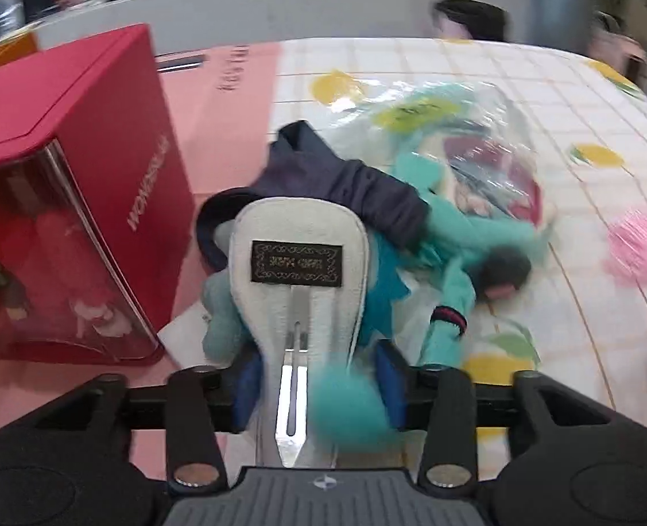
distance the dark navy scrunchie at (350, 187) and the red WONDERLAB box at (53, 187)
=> Just about 11.9cm.
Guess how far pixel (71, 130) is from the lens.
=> About 11.0cm from the camera.
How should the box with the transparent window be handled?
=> Grip gently, without pressing on the window
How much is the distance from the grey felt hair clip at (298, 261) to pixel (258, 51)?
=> It's about 33.5cm.
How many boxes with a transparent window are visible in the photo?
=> There is one box with a transparent window.
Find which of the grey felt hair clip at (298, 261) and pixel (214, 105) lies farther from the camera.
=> Pixel (214, 105), I'd say.
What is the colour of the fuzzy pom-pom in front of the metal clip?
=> Teal
